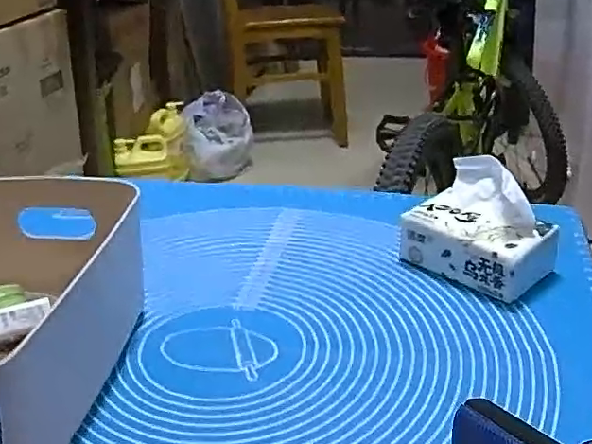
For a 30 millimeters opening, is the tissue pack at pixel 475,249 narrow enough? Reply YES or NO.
NO

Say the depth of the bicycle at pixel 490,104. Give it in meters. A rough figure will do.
about 1.20 meters

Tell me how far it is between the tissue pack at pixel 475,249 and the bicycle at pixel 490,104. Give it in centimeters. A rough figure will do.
about 68 centimeters

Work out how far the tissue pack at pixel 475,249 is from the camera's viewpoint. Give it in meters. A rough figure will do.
about 0.62 meters

